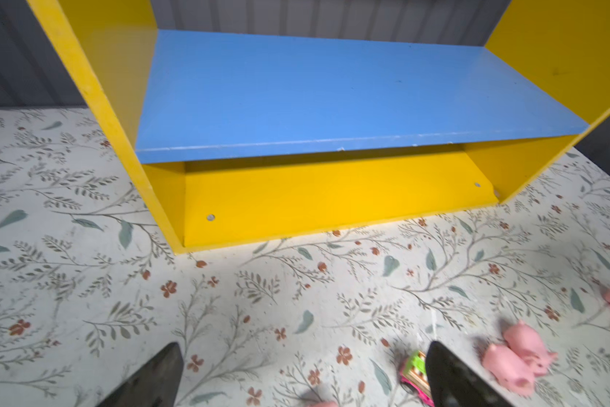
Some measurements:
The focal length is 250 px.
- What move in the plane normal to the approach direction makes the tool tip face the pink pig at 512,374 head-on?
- 20.8 cm to the right / 15.0 cm down
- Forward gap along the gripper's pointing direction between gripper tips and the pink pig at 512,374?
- 8.6 cm
